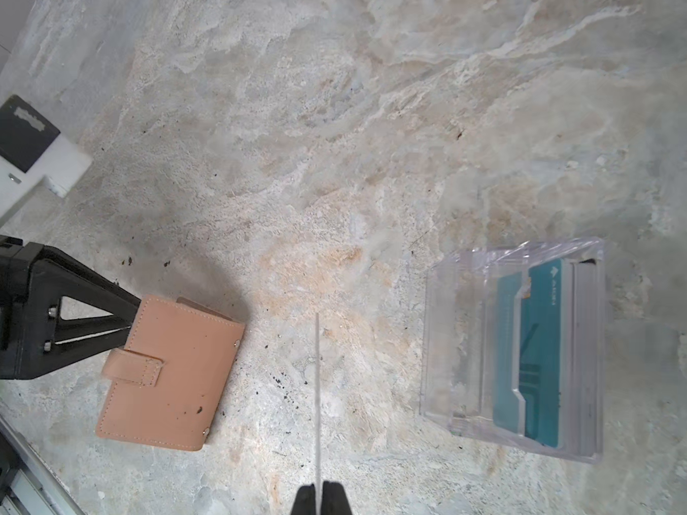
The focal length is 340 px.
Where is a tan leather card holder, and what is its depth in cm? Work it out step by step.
Location: (170, 371)
Opposite edges: (108, 355), (222, 396)
Size in the image = √((222 − 108)² + (396 − 355)²) = 121 px
True size ≈ 9.1 cm
Distance = focal length × true size / size in the image = 340 × 9.1 / 121 = 25.6 cm
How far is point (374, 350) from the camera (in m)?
0.27
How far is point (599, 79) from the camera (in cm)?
24.2
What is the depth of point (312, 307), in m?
0.29
